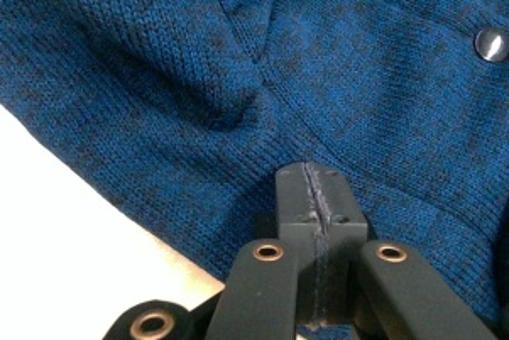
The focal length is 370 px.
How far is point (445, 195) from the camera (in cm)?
12.1
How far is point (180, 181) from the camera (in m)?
0.114
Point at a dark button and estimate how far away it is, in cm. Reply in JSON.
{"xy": [492, 44], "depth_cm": 14.0}
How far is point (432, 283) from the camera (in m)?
0.063
